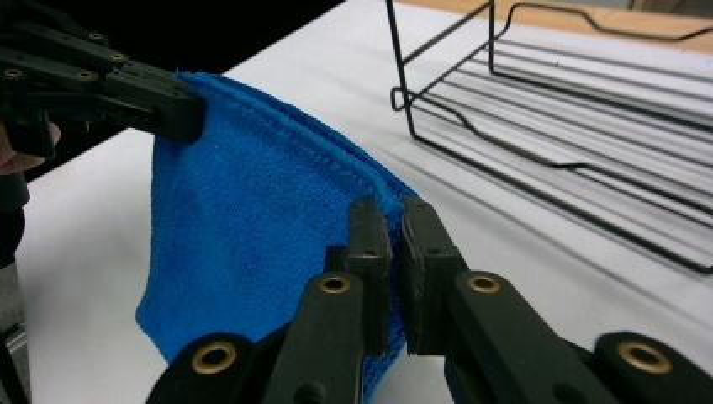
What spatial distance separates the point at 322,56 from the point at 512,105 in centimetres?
23.9

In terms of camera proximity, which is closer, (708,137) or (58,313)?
(708,137)

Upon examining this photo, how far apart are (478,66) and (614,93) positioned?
4.50 inches

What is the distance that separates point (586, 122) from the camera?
0.264 meters

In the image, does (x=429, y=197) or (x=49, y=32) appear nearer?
(x=49, y=32)

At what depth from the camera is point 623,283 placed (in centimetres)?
18.4

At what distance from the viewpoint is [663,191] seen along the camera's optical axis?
0.213 meters

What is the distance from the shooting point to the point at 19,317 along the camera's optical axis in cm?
27.5

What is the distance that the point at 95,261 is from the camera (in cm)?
28.8

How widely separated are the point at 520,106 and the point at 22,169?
0.331m

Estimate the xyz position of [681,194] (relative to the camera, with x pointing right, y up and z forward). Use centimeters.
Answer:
(18.8, 0.4, 20.9)

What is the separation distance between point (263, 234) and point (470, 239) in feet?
0.432

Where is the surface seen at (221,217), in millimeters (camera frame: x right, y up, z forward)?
(-60, -7, 162)

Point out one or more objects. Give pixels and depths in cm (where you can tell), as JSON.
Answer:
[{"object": "blue towel", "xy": [254, 228], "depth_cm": 15.1}, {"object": "wire rack", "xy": [574, 110]}]

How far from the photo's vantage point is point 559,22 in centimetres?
39.3

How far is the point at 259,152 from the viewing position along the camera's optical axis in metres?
0.153

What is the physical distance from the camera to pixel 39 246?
0.317 metres

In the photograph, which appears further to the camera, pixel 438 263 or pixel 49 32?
pixel 49 32
